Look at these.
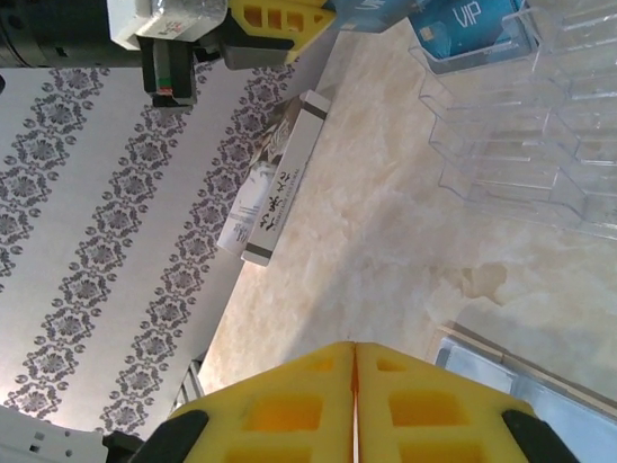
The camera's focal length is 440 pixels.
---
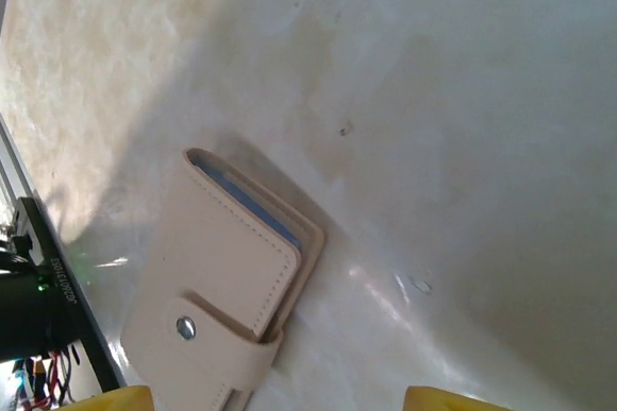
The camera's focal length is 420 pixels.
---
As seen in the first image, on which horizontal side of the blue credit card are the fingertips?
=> Left
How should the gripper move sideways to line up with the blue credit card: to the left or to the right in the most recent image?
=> Left
